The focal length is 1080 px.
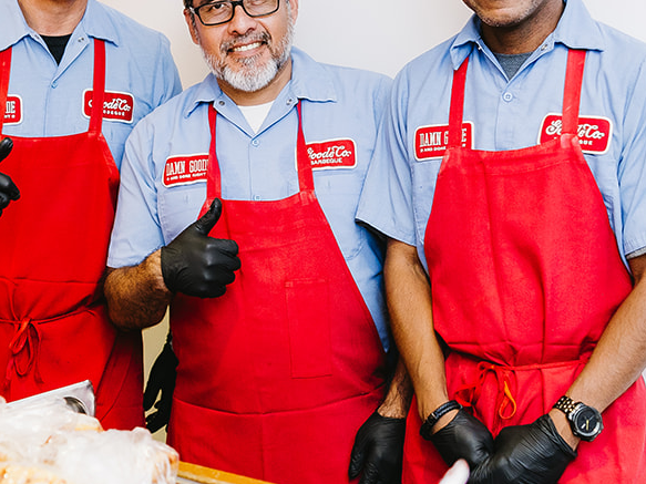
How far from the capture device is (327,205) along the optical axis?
89.3 inches

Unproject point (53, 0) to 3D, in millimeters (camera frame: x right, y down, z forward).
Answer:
(-625, -562, 2437)

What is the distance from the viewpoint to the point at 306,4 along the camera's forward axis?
2.87m

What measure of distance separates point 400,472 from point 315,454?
0.18 metres

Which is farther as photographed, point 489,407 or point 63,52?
point 63,52

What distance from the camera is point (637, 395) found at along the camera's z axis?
212cm

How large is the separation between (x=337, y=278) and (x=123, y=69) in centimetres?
75

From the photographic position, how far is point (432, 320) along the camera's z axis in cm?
218

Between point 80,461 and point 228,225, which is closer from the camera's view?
point 80,461

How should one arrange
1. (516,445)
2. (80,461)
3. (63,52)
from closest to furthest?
(80,461) → (516,445) → (63,52)

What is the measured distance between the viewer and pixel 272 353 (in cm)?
224

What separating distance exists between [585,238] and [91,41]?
120cm

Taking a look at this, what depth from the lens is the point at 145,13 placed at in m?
3.14

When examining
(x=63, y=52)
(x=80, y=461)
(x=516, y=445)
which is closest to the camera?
(x=80, y=461)

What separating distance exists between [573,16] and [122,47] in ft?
3.36

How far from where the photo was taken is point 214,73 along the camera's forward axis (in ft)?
7.73

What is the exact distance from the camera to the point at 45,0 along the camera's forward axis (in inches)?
96.5

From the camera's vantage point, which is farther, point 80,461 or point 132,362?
point 132,362

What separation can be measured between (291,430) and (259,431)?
0.07 meters

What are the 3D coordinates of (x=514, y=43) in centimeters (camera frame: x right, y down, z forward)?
(36, -39, 216)

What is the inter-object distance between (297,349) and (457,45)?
688 mm

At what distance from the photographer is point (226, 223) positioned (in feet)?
7.49

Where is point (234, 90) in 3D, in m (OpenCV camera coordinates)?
(-0.20, -0.34, 2.37)
